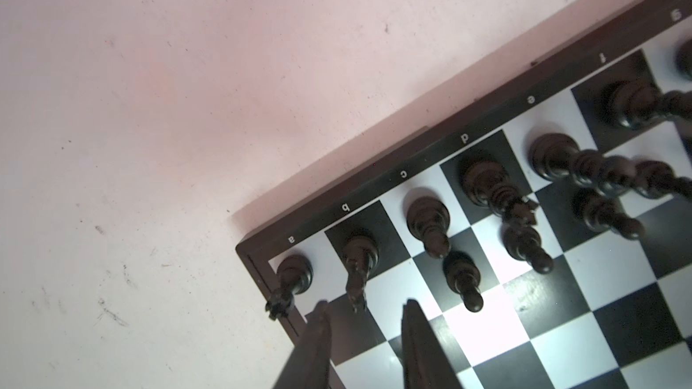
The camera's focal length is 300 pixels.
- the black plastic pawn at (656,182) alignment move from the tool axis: right 4.9 in / up 0.9 in
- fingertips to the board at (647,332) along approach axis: 1.1 in
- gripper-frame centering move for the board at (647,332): right 5.5 in / down 1.9 in
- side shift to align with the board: right 5.5 in
